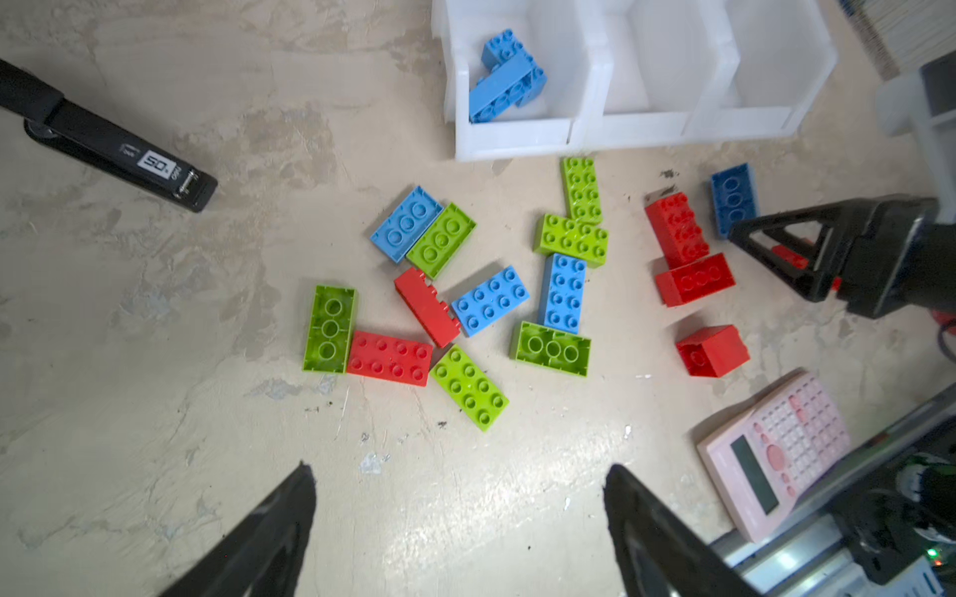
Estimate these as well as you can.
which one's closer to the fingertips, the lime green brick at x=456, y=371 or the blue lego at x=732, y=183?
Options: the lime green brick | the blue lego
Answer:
the lime green brick
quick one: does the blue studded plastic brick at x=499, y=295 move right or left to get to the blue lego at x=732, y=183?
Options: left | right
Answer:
right
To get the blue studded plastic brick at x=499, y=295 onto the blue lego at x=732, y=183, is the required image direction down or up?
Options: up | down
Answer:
up
